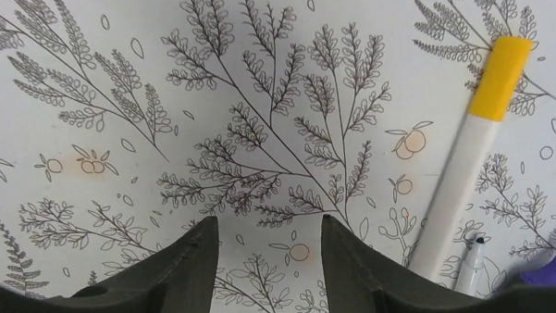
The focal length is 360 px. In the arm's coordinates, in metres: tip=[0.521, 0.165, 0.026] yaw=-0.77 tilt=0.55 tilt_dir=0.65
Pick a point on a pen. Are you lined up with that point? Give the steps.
Pen: at (471, 269)
Going straight down, the gripper lands at: (268, 215)
Offset right in the image ~ 0.098 m
Offset up in the image ~ -0.033 m
Image right, in the arm's axes = (cos(yaw), sin(yaw)) = (cos(-0.77), sin(-0.77)) = (0.718, -0.696)
Image up, in the arm's axes = (-sin(yaw), cos(yaw)) = (0.696, 0.718)
Move = offset right * image right + offset up * image up = 0.098 * (0.718, -0.696) + (-0.033) * (0.696, 0.718) = (0.047, -0.092) m
Target = tip + move = (0.521, 0.165) + (0.047, -0.092) = (0.568, 0.073) m
Length of the move = sqrt(0.047**2 + (-0.092)**2) = 0.103 m
Lined up (within 0.02 m)? 0.103 >= 0.02, so no
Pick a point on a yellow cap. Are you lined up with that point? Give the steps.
Yellow cap: at (510, 53)
Going straight down, the gripper lands at: (268, 215)
Offset right in the image ~ 0.091 m
Offset up in the image ~ 0.066 m
Image right, in the arm's axes = (cos(yaw), sin(yaw)) = (cos(-0.77), sin(-0.77)) = (0.718, -0.696)
Image up, in the arm's axes = (-sin(yaw), cos(yaw)) = (0.696, 0.718)
Move = offset right * image right + offset up * image up = 0.091 * (0.718, -0.696) + 0.066 * (0.696, 0.718) = (0.111, -0.016) m
Target = tip + move = (0.521, 0.165) + (0.111, -0.016) = (0.632, 0.149) m
Length of the move = sqrt(0.111**2 + (-0.016)**2) = 0.112 m
Lined up (within 0.02 m)? 0.112 >= 0.02, so no
